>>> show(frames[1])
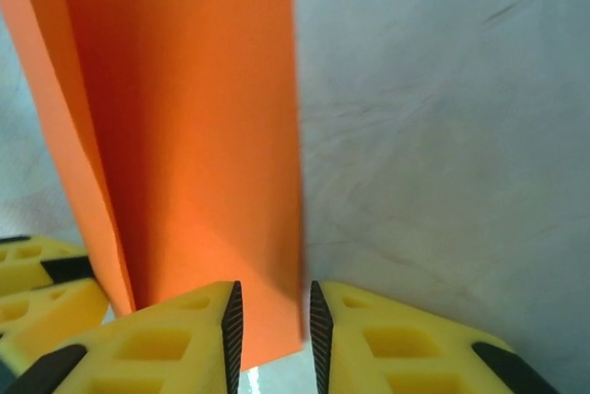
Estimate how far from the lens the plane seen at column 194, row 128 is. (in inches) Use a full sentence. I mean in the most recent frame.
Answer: The plane seen at column 194, row 128 appears at a camera distance of 4 inches.
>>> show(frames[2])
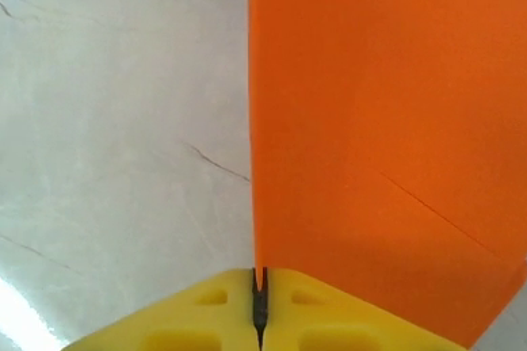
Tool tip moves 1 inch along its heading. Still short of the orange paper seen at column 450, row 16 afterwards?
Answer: Yes.
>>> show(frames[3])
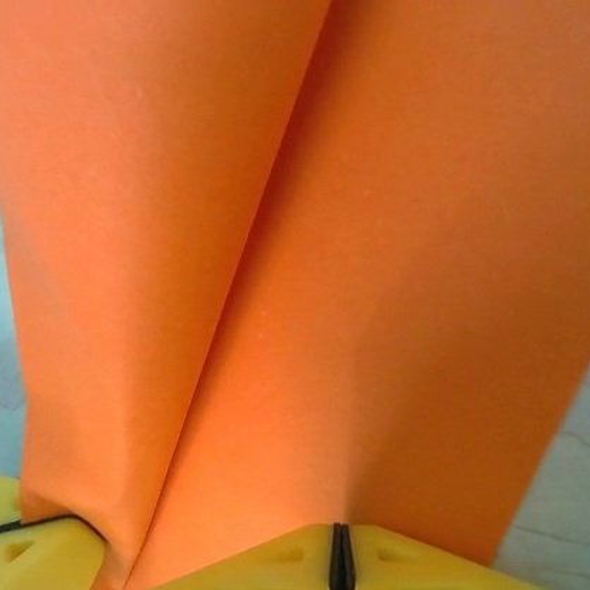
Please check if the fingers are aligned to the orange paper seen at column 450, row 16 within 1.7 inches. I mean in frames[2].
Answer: No.
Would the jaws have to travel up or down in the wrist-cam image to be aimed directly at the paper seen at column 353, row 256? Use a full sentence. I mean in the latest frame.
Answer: For pointing at the paper seen at column 353, row 256, the required shift in the wrist image is up.
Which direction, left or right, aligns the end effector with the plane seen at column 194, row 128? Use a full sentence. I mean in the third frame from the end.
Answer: To center on the plane seen at column 194, row 128, the arm must translate left.
